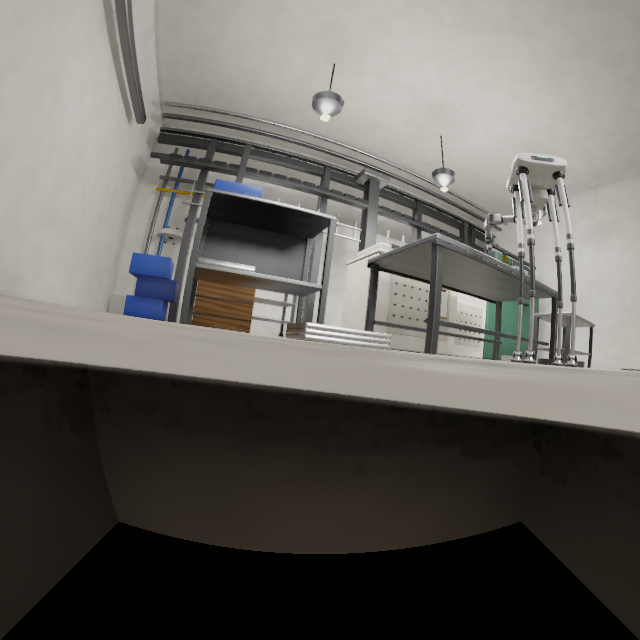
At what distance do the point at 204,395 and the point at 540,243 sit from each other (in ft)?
27.87

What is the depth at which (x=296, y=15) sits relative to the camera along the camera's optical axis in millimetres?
2496

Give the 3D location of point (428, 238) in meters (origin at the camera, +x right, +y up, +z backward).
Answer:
(0.794, 0.596, -2.028)

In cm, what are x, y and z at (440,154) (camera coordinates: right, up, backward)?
(257.5, 353.7, -533.5)

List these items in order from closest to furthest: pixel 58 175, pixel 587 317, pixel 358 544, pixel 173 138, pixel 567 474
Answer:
pixel 358 544
pixel 567 474
pixel 58 175
pixel 173 138
pixel 587 317

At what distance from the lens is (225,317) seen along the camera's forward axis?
116.56 inches

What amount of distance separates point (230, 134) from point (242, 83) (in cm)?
167.0

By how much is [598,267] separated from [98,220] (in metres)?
9.56

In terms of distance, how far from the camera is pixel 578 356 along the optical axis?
4.86 m

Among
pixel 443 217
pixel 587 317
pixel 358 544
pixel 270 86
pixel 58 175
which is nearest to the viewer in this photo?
pixel 358 544

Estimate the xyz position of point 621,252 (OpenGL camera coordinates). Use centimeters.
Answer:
(646.8, 144.8, -392.1)

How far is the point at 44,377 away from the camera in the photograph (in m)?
0.14

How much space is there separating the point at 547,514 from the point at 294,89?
5.73 meters

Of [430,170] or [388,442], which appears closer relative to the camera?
[388,442]

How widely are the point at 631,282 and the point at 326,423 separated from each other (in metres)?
7.39

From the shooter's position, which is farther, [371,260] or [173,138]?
[173,138]

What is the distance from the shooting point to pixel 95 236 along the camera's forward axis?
3.43m

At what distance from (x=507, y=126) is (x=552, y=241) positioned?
341.9cm

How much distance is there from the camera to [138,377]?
227mm

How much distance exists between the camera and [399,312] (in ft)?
10.56

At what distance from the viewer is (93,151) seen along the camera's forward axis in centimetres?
257.3

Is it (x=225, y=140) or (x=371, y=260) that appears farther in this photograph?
(x=225, y=140)

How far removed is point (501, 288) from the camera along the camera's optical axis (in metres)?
2.92
